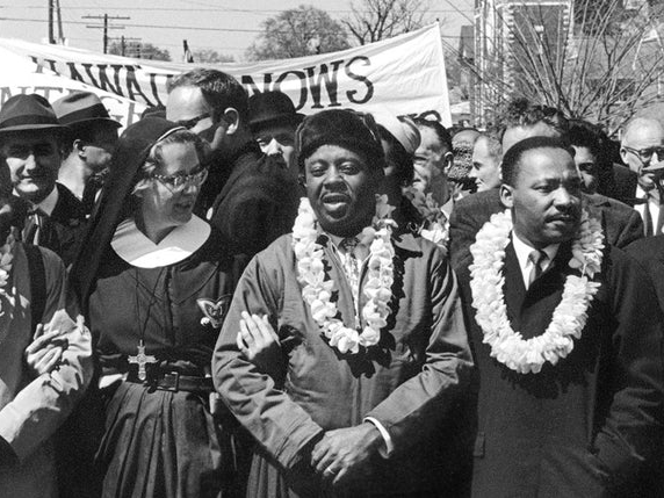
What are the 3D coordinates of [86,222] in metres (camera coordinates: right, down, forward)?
(-1.00, -0.11, 6.03)

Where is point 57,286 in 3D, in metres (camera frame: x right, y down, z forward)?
(-0.96, 0.13, 5.15)

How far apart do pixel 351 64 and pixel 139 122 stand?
617 cm

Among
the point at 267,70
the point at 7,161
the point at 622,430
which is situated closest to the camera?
the point at 622,430

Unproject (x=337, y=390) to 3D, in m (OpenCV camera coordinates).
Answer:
(0.02, 0.47, 4.92)

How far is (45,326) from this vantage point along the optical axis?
5.04 m

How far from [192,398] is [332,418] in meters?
0.64

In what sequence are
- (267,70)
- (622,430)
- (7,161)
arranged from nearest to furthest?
(622,430) → (7,161) → (267,70)

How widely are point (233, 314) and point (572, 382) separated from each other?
1.18 meters

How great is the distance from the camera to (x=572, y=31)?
30.4 m

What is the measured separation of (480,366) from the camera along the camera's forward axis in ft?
16.6

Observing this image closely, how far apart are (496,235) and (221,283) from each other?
1043 millimetres

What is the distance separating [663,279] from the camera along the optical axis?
529cm

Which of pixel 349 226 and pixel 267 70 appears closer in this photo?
pixel 349 226

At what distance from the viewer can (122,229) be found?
5572 mm

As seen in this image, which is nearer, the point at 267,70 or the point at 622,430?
the point at 622,430

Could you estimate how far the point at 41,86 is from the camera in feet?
36.6

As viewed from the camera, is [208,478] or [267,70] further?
[267,70]

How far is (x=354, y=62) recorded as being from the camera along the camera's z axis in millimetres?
11874

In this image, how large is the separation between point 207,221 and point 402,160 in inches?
32.9

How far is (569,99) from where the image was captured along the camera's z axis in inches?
1155

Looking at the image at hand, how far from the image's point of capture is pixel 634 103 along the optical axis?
29.6m

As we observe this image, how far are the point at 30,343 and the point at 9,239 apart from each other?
39 cm
